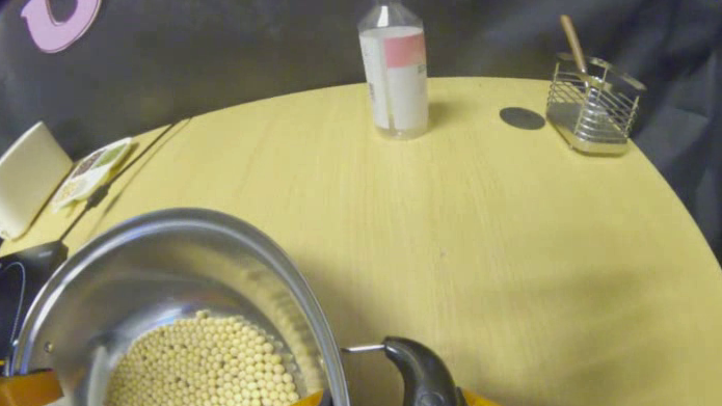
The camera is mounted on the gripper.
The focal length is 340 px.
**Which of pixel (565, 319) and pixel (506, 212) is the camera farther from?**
pixel (506, 212)

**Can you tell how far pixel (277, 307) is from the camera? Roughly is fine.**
~17 cm

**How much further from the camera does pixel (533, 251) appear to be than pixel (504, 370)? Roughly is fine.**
~6 cm

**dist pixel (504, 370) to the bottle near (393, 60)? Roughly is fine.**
~29 cm

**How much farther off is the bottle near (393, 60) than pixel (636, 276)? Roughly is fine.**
~10 cm

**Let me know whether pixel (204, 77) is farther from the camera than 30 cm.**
yes

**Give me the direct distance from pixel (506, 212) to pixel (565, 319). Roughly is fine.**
~11 cm

